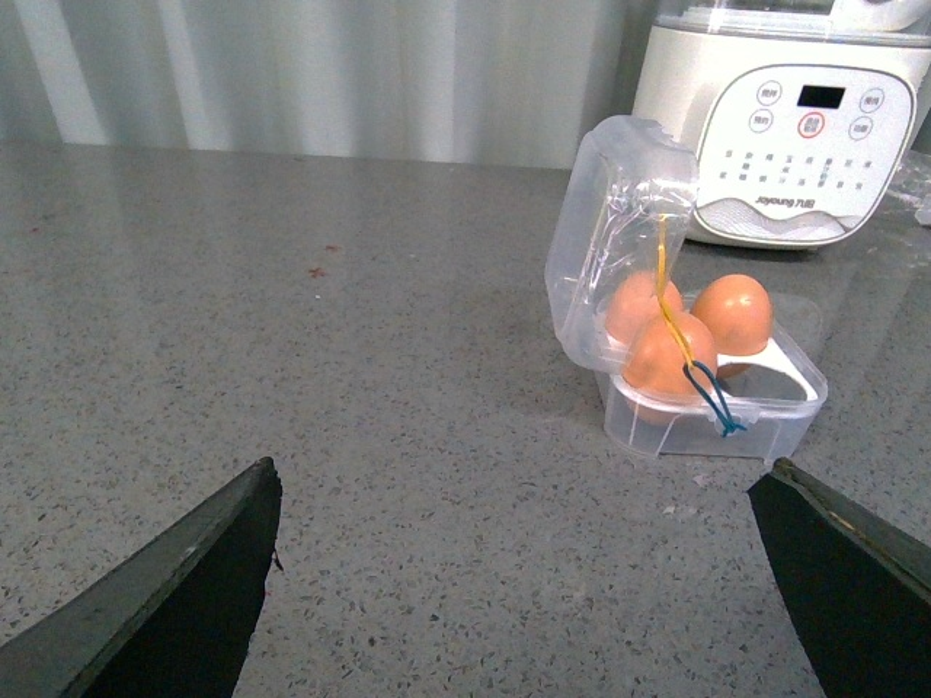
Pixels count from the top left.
[request] Say whether the egg at pixel (735,306) is left of the gripper. Return JSON.
[reply] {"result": false}
[request] What is the remaining forward travel for the fingers to reach the egg at pixel (735,306), in cm? Return JSON.
[reply] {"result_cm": 18.6}
